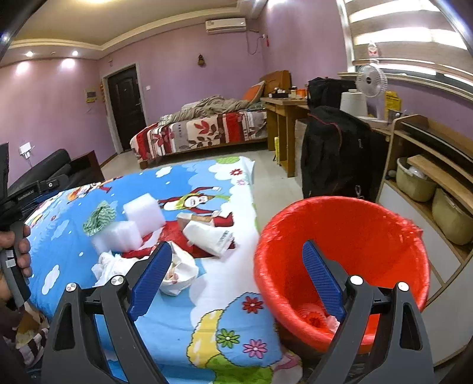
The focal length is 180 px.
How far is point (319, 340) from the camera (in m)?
0.11
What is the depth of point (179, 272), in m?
0.21
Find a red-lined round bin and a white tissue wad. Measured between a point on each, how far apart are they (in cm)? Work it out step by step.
Red-lined round bin: at (378, 245), depth ≈ 25.4 cm
White tissue wad: at (214, 240), depth ≈ 26.5 cm
Offset across the image ≈ 29.7 cm
Depth offset = 26.5 − 25.4 = 1.1 cm
Distance = √(offset across the image² + depth offset²) = √(29.7² + 1.1²) = 29.7 cm
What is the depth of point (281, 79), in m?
1.97
